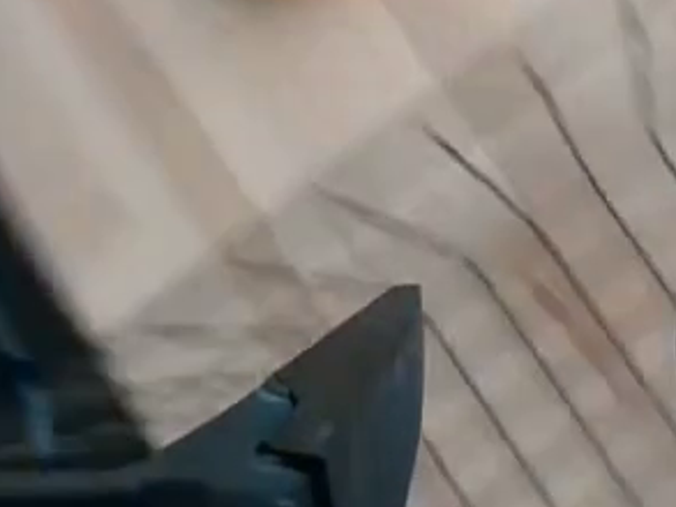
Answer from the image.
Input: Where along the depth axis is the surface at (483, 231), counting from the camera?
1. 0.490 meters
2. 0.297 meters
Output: 2
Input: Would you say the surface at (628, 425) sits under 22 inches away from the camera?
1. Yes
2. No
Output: 1
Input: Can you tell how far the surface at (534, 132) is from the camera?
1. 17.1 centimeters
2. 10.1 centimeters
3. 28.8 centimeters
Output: 3
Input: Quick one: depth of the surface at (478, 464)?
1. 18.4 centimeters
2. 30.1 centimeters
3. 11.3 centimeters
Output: 2
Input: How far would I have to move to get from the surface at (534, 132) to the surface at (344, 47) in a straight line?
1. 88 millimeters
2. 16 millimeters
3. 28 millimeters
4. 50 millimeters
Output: 1
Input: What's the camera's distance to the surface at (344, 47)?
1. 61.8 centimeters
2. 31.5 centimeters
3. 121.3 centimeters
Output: 2
